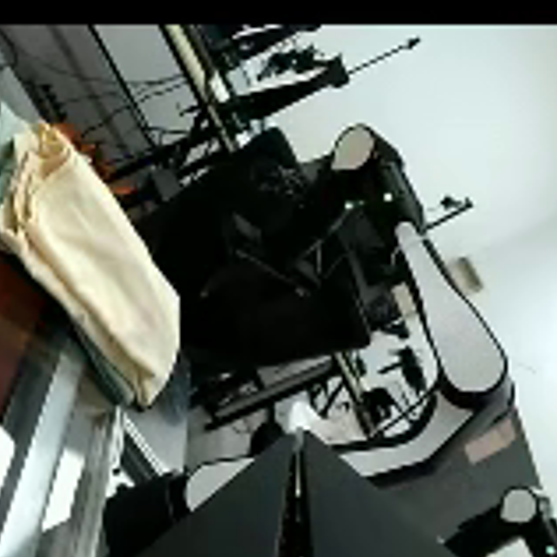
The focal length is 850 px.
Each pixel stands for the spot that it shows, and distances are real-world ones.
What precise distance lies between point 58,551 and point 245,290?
3.654 feet

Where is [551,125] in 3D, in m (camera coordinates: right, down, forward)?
(1.694, -0.951, 5.287)

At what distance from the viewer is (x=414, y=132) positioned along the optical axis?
5209 mm

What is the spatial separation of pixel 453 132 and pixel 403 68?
0.53 metres

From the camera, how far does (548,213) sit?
560.8 cm

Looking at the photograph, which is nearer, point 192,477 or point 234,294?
point 192,477

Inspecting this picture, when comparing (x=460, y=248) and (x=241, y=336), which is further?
(x=460, y=248)

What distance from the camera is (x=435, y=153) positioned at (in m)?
5.30

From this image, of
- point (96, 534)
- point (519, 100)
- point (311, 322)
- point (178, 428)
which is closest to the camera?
point (96, 534)

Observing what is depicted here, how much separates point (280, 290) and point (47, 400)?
996mm

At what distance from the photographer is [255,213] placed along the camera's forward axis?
1.79 m

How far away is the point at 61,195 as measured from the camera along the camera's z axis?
0.95 meters

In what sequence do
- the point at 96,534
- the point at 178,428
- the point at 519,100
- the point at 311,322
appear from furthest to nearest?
the point at 519,100 > the point at 311,322 > the point at 178,428 > the point at 96,534

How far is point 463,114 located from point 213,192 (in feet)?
12.01

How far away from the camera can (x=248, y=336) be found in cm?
186.7

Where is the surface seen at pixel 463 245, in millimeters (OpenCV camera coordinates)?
(1238, -224, 5666)

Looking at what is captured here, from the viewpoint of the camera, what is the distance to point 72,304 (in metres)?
0.94

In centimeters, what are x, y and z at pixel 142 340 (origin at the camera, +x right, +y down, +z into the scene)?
(-16.9, 7.7, 105.6)

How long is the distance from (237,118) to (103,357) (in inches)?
69.50

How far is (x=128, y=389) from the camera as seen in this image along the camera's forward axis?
1028 mm

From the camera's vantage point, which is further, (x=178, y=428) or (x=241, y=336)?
(x=241, y=336)

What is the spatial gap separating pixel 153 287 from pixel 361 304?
0.77m

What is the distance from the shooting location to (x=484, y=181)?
17.849 feet
